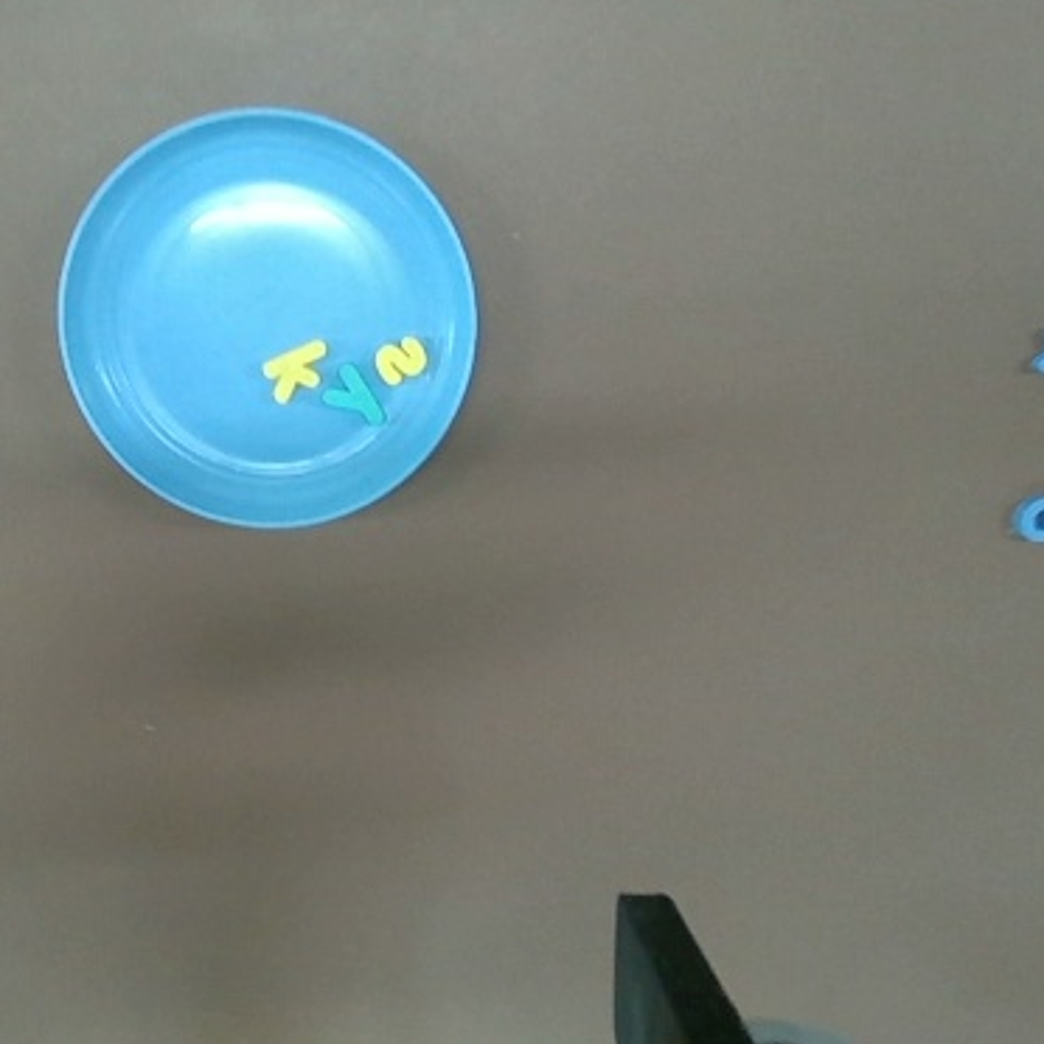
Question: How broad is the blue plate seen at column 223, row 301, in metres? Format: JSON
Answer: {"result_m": 0.200}

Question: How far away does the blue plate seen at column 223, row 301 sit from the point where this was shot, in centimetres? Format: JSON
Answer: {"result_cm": 53.1}

